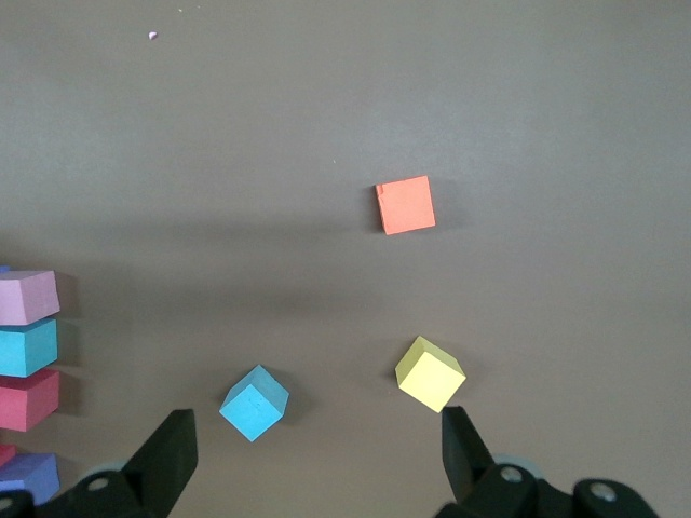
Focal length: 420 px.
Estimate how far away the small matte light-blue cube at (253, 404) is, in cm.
52.8
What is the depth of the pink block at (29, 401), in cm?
56.0
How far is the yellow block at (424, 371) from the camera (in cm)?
52.3
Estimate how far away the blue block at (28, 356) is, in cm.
54.4
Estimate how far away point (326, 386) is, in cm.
59.4
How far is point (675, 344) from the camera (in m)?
0.570
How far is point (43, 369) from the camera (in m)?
0.592
